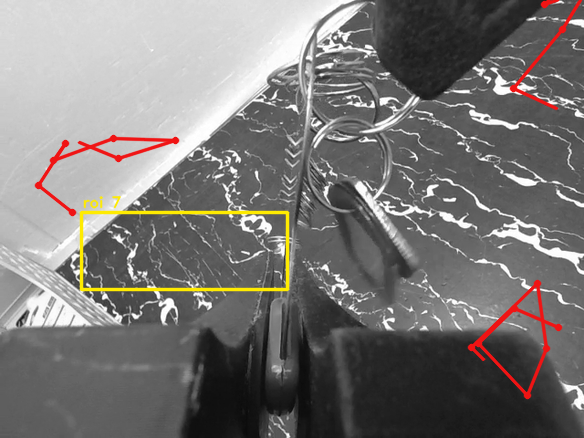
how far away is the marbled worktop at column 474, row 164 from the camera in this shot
approximately 35.0 centimeters

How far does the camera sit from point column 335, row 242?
approximately 35.1 centimeters

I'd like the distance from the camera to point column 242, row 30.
approximately 50.6 centimeters

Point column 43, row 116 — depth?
approximately 40.6 centimeters

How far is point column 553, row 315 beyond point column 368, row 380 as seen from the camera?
approximately 22.8 centimeters

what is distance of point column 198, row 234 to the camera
approximately 41.8 centimeters

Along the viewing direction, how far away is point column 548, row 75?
approximately 38.2 centimeters

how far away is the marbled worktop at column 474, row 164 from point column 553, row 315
approximately 15.5 centimeters

